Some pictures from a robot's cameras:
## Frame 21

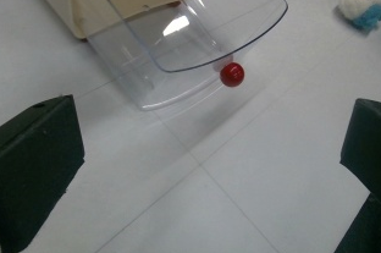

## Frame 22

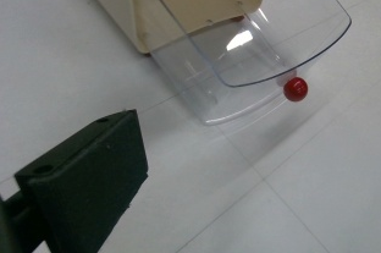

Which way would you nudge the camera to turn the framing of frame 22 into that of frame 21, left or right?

Right

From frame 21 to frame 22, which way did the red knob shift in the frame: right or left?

Right

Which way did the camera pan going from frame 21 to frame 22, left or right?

Left

